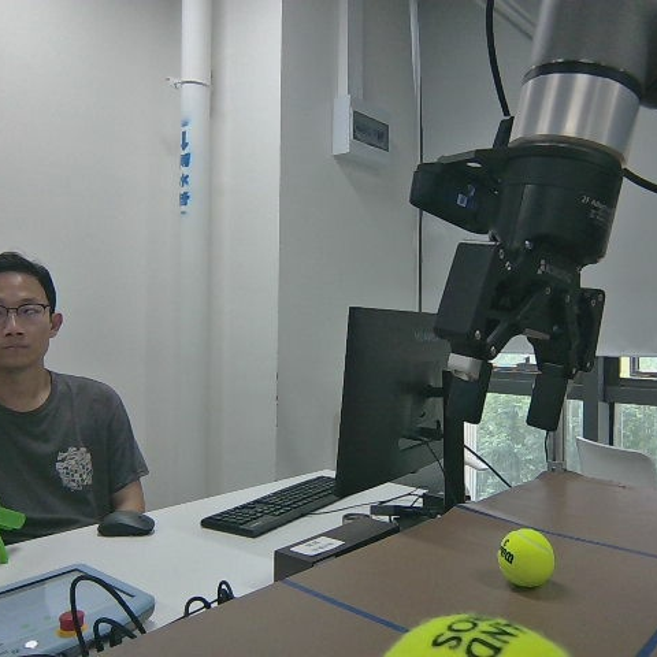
Operator: If this photo were printed across a two-page spread, which page would the ball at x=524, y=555 be on, left or right?
(A) right
(B) left
Robot: A
Operator: To correct an aim that landed on the monitor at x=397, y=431 when the ball was the target, which way in the image should it move, left or right?
(A) left
(B) right
Robot: B
Operator: If both were the same real size, which would look bigger in the photo: the ball or the monitor?
(A) the monitor
(B) the ball
Robot: B
Operator: A shout from the camera bounces off each object. Which of the ball or the monitor sends its echo back quicker?
(A) the monitor
(B) the ball
Robot: B
